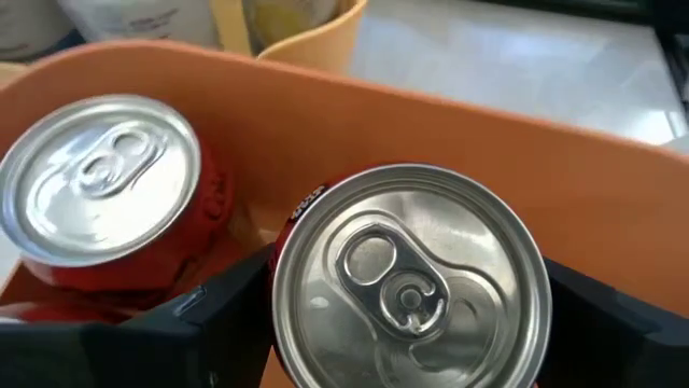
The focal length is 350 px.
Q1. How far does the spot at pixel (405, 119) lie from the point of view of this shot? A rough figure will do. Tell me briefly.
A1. Looks like 0.14 metres.

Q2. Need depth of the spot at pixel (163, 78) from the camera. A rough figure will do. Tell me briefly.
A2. Looks like 0.14 metres.

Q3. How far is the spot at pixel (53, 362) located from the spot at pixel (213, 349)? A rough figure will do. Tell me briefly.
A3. I get 0.03 metres.

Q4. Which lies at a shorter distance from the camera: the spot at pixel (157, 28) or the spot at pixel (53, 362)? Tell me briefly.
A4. Closer: the spot at pixel (53, 362)

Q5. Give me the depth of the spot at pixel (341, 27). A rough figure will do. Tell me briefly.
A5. It's roughly 0.16 metres from the lens.

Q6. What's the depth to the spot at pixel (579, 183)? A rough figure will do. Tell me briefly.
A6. Approximately 0.16 metres.

